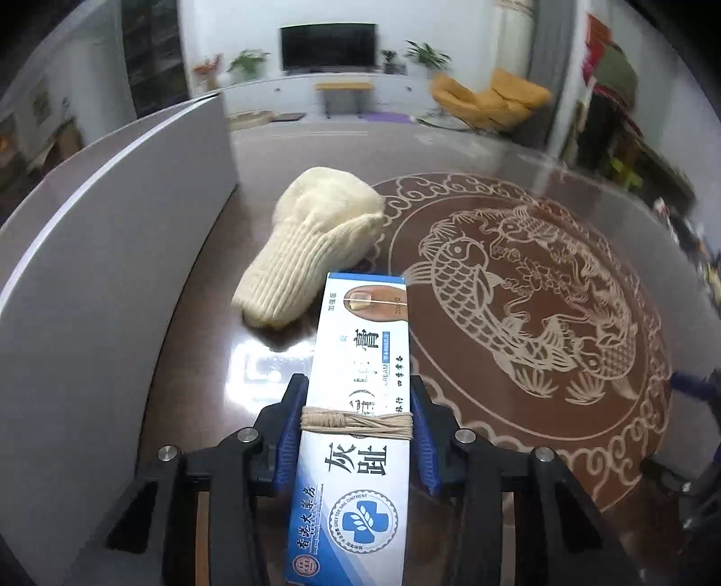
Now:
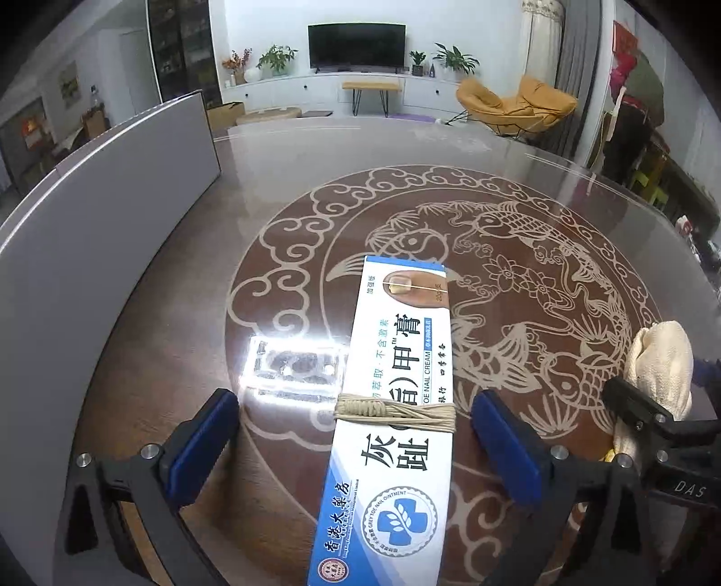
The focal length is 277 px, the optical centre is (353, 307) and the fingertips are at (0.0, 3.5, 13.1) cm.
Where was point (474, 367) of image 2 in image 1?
[531, 355]
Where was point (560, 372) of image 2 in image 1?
[587, 352]
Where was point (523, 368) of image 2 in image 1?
[562, 352]
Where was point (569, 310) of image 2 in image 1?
[584, 301]
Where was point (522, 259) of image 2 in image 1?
[542, 261]
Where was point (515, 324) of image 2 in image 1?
[550, 317]
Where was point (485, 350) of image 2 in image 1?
[535, 341]
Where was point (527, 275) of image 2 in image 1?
[549, 274]
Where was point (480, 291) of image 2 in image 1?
[520, 292]
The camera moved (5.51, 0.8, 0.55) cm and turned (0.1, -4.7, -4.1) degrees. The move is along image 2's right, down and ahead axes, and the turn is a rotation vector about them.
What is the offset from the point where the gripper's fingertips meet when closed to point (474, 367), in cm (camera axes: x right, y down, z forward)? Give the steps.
In image 1: (531, 355)
Lens distortion: too large to triangulate
Depth by eye ≈ 12.6 cm
Right of the camera ≈ 6.1 cm
Down from the camera ≈ 3.0 cm
Offset = (right, down, depth) - fingertips = (6.1, 3.0, 12.6) - (0.0, 3.5, 13.1) = (6.1, -0.5, -0.5) cm
If I closed now, would that point be between the fingertips? no
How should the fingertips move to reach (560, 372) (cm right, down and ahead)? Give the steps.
In image 1: (587, 352)
Lens distortion: too large to triangulate
Depth by eye ≈ 12.0 cm
Right of the camera ≈ 11.7 cm
Down from the camera ≈ 3.7 cm
Offset = (right, down, depth) - fingertips = (11.7, 3.7, 12.0) - (0.0, 3.5, 13.1) = (11.7, 0.2, -1.1) cm
If I closed now, would that point be between the fingertips? no
